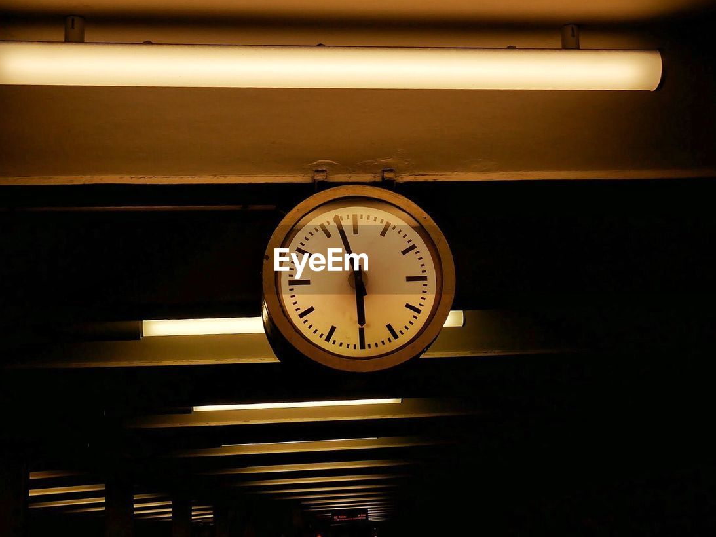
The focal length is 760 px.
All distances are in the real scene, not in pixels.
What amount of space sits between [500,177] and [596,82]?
0.71 metres

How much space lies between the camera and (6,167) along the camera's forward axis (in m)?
3.13

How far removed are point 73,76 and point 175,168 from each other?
763 millimetres

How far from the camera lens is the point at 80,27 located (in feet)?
9.11

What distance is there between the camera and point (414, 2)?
2.85m

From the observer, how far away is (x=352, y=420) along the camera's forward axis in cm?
798

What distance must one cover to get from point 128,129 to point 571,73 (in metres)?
1.78

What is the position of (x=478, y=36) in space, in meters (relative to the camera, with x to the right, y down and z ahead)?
(0.48, -0.92, 2.99)

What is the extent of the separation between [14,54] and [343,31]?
1.18m

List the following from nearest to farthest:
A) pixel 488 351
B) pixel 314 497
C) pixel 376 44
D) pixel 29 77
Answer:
pixel 29 77 → pixel 376 44 → pixel 488 351 → pixel 314 497

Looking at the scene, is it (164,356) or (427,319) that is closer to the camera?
(427,319)

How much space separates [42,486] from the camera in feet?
38.6

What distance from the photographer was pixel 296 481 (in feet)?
45.1

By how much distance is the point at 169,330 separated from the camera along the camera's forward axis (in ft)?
17.7

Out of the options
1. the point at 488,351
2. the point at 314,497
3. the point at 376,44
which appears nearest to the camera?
the point at 376,44

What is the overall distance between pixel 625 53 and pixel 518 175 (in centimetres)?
76

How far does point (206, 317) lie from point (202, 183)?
115 cm

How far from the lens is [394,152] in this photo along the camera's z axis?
3.27m

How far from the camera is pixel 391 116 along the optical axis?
324 cm

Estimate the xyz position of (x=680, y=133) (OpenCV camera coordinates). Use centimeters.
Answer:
(139, -58, 322)

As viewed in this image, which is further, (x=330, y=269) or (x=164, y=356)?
(x=164, y=356)

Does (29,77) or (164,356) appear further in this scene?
(164,356)

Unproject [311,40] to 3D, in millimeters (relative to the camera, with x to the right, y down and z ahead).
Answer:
(-179, -878, 2915)
